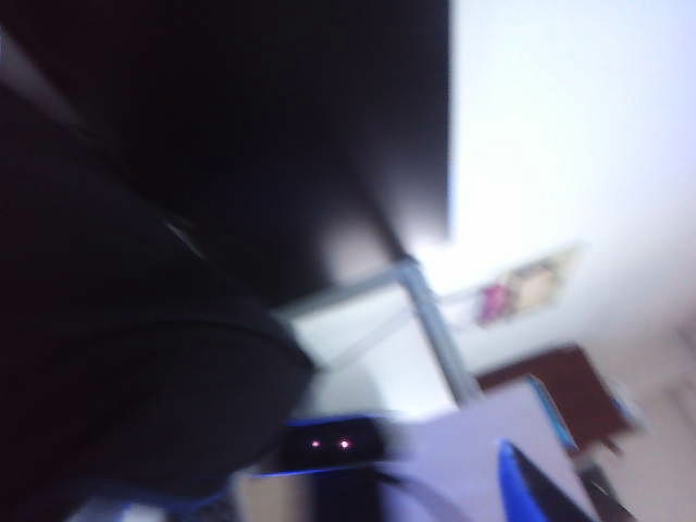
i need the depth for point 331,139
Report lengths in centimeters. Depth: 47.8 centimeters.
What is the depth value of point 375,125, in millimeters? Depth: 479 millimeters.
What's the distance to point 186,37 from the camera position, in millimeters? Somewhere near 356 millimeters.
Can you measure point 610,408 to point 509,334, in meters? Close to 0.651 meters.
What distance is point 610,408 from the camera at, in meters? The camera is 1.788 meters from point 610,408.
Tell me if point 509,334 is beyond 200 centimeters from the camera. No
